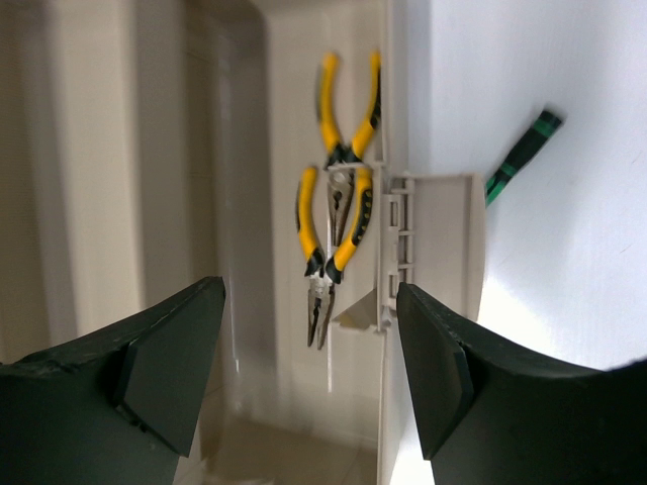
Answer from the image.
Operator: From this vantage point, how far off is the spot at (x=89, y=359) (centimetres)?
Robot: Around 7 centimetres.
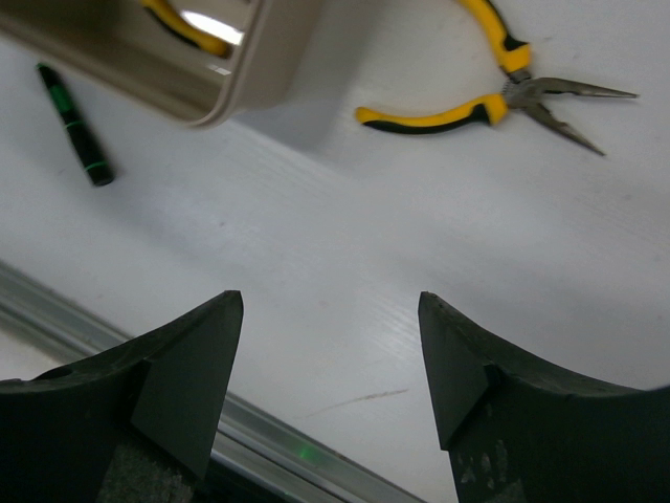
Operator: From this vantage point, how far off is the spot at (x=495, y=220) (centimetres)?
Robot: Around 28 centimetres.
